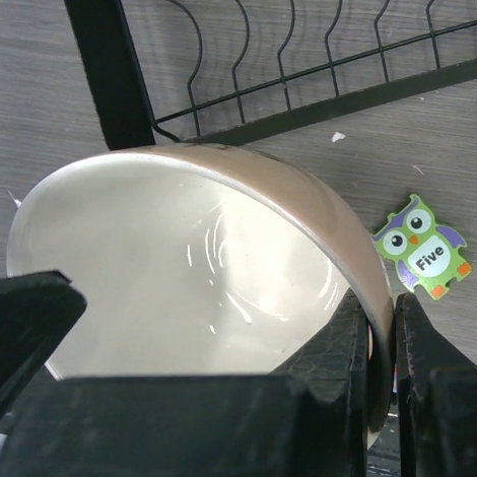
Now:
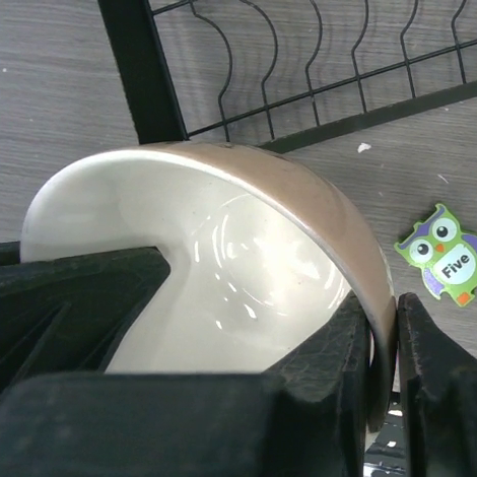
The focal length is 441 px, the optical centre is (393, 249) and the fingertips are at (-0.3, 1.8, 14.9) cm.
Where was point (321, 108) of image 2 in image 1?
[294, 96]
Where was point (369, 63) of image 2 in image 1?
[344, 51]
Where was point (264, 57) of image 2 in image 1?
[236, 43]
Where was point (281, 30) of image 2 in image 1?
[254, 16]
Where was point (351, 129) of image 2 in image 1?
[324, 117]
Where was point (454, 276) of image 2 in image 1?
[428, 269]
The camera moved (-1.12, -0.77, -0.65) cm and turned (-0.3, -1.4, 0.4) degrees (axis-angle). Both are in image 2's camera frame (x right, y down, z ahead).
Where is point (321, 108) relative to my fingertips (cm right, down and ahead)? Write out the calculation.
In image 1: (294, 96)
Lens distortion: small
With the camera's turn undone = (294, 96) rotated by (0.3, 1.4, -0.4) degrees = (304, 95)
Disparity in x = 304 − 321 = -17 px
Pixels from centre = 304 − 393 = -89 px
Depth = (focal length × move right − pixels from centre × move ahead) / disparity = (441 × (-1.12) − (-89) × (-0.65)) / (-17) = (-493.92 − 57.85) / (-17) = -551.77 / (-17) = 32.5 cm
Right of the camera = (x − centre x) × depth / focal length = (321 − 393) × 32.5 / 441 = -5.3 cm
Down from the camera = (y − centre y) × depth / focal length = (108 − 249) × 32.5 / 441 = -10.4 cm
Offset = (right, down, depth) − fingertips = (-5.3, -10.4, 32.5) − (-0.3, 1.8, 14.9) = (-5.0, -12.2, 17.6) cm
Between the fingers? no
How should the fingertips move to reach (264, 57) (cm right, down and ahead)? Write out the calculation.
In image 1: (236, 43)
Lens distortion: small
With the camera's turn undone = (236, 43) rotated by (0.3, 1.4, -0.4) degrees = (246, 43)
Disparity in x = 246 − 264 = -18 px
Pixels from centre = 246 − 393 = -147 px
Depth = (focal length × move right − pixels from centre × move ahead) / disparity = (441 × (-1.12) − (-147) × (-0.65)) / (-18) = (-493.92 − 95.55) / (-18) = -589.47 / (-18) = 32.7 cm
Right of the camera ≈ -9.7 cm
Down from the camera ≈ -14.4 cm
Offset = (right, down, depth) − fingertips = (-9.7, -14.4, 32.7) − (-0.3, 1.8, 14.9) = (-9.4, -16.2, 17.8) cm
Between the fingers? no
